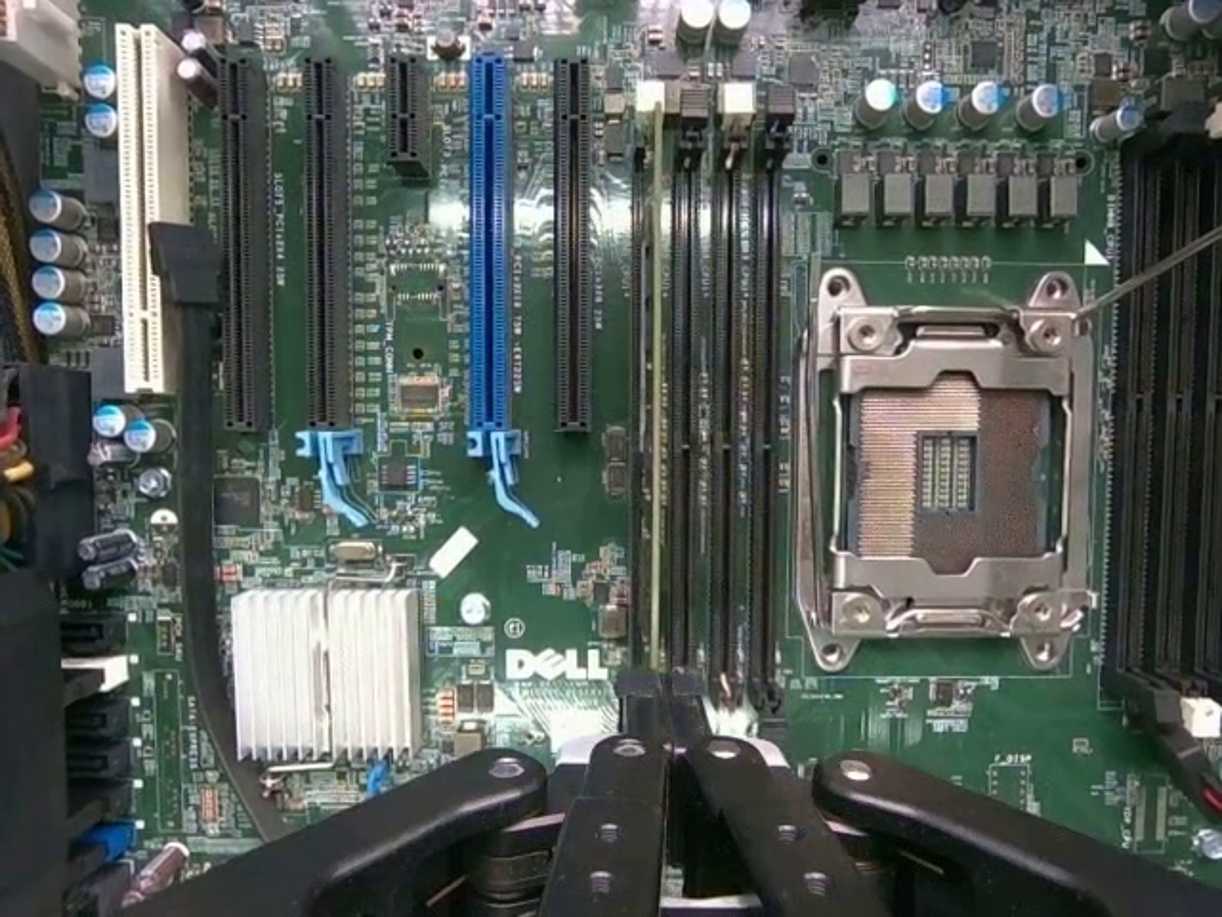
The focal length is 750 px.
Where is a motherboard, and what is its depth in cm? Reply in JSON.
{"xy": [655, 335], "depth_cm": 19.0}
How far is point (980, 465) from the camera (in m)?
0.192
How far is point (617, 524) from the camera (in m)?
0.195
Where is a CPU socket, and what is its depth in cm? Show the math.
Pixel: (948, 415)
Opposite edges: (945, 306), (945, 637)
Span in pixels = 637 - 306 = 331 px
Physical span ≈ 8.4 cm
Distance = focal length · physical span / span in pixels = 750 · 8.4 / 331 = 19.0 cm
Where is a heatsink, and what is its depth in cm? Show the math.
Pixel: (325, 658)
Opposite edges: (233, 675), (419, 675)
Span in pixels = 419 - 233 = 186 px
Physical span ≈ 4.5 cm
Distance = focal length · physical span / span in pixels = 750 · 4.5 / 186 = 18.1 cm
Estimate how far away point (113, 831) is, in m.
0.194
